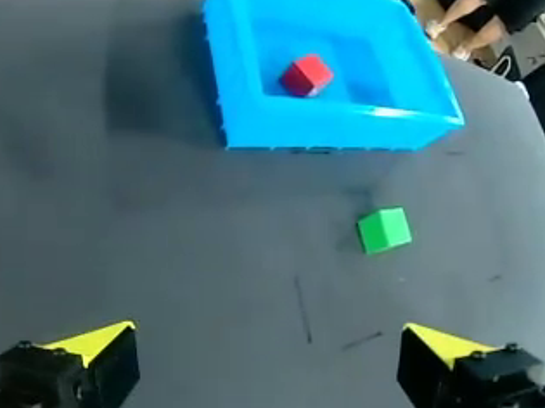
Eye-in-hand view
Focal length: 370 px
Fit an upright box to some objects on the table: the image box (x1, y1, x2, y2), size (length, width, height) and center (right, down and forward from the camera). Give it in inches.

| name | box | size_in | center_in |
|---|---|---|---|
| green cube | [358, 207, 412, 254] | [1.2, 1.1, 1.2] | [3.6, 0.9, 11.5] |

